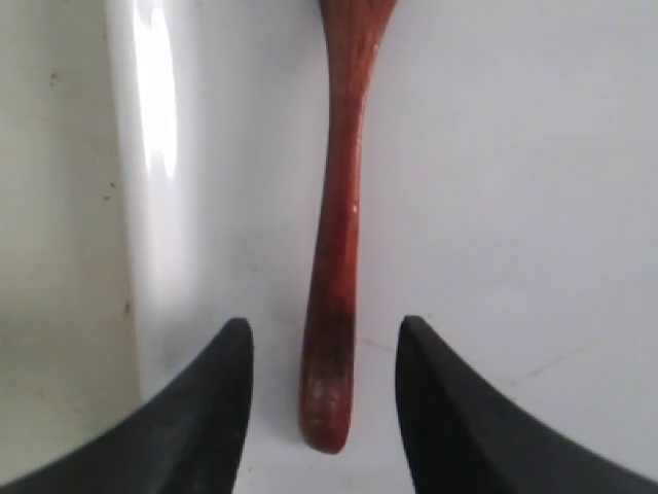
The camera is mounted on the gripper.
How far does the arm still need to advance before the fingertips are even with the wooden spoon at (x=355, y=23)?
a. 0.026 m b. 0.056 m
a

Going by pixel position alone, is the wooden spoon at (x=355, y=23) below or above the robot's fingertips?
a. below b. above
b

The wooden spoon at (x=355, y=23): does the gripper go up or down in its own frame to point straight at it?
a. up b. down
a

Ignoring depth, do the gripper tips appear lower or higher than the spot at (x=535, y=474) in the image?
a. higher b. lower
a

